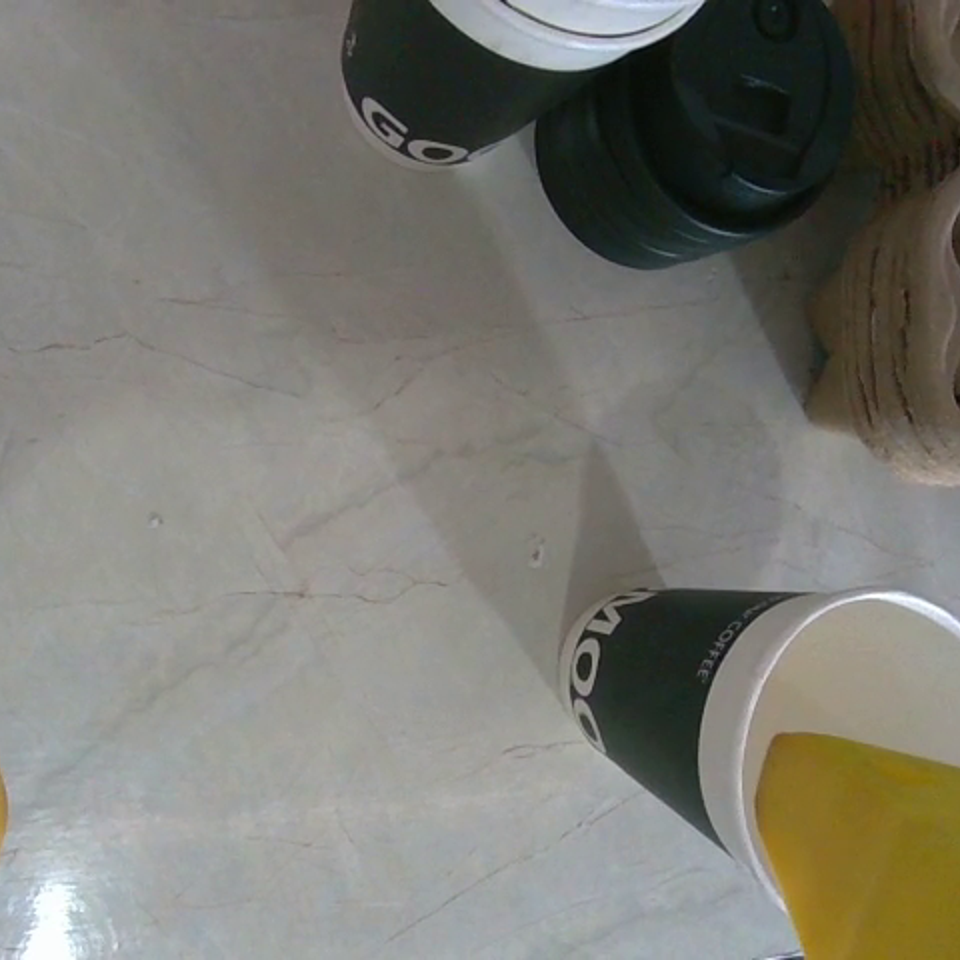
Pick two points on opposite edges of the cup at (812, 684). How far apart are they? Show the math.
Real size ≈ 9.4 cm
Opposite edges: (640, 781), (943, 611)
Size in the image = √((943 − 640)² + (781 − 611)²) = 347 px
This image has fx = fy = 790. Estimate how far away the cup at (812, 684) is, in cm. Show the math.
Distance from the camera = focal length × real size ÷ size in the image = 790 × 9.4 ÷ 347 = 21.4 cm
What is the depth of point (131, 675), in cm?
25.2
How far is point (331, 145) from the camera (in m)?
0.27
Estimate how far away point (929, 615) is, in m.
0.20
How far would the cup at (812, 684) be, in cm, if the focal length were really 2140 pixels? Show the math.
Distance from the camera = focal length × real size ÷ size in the image = 2140 × 9.4 ÷ 347 = 58.0 cm
